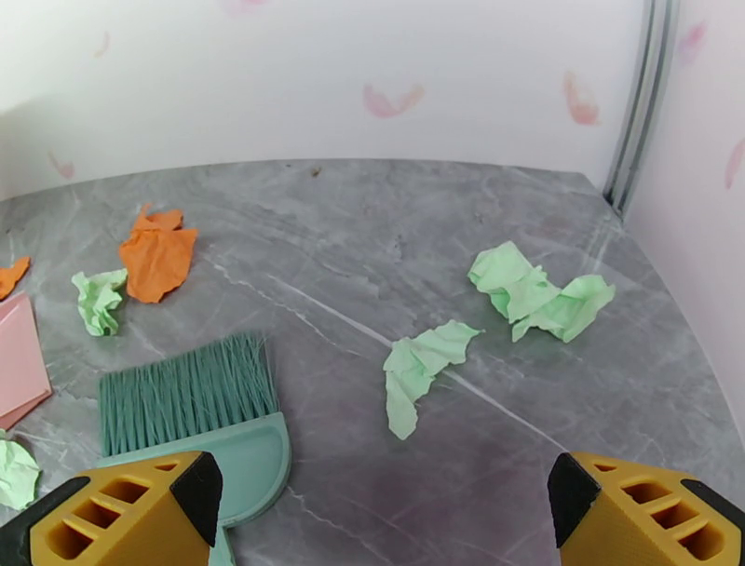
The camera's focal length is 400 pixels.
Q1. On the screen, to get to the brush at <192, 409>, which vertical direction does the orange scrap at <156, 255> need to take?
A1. down

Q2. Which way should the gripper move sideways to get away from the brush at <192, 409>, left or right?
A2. right

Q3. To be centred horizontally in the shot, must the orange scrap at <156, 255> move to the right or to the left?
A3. right

